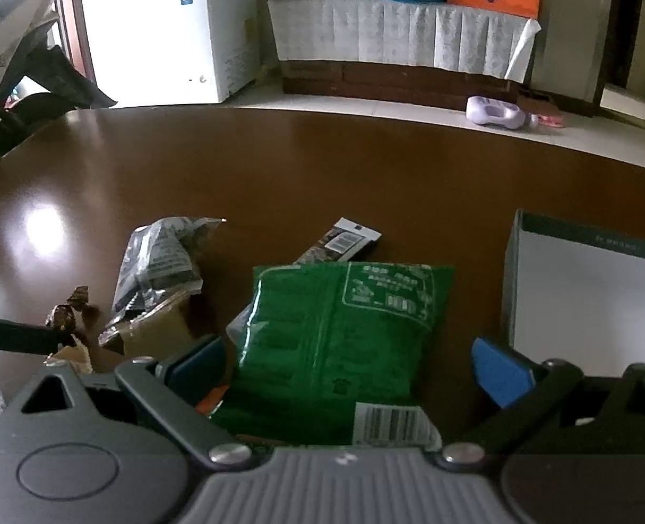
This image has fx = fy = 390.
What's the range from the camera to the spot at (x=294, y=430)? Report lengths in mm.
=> 129 mm
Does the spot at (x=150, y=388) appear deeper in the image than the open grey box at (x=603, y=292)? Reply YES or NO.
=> NO
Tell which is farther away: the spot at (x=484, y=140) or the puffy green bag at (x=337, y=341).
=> The spot at (x=484, y=140)
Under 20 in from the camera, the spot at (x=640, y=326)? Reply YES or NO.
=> YES
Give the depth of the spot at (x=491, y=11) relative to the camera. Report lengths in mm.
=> 1385 mm
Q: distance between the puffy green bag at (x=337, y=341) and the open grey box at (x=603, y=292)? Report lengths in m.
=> 0.195 m
